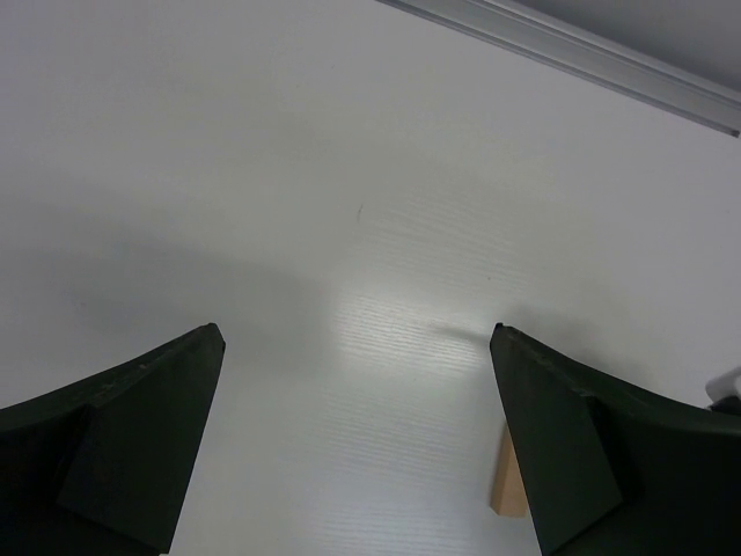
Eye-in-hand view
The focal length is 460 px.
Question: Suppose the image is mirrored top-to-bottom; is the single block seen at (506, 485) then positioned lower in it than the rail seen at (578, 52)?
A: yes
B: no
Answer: B

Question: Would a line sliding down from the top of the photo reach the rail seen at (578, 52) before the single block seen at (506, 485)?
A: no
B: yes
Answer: B

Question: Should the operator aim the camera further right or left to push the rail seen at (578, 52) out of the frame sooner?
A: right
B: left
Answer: B

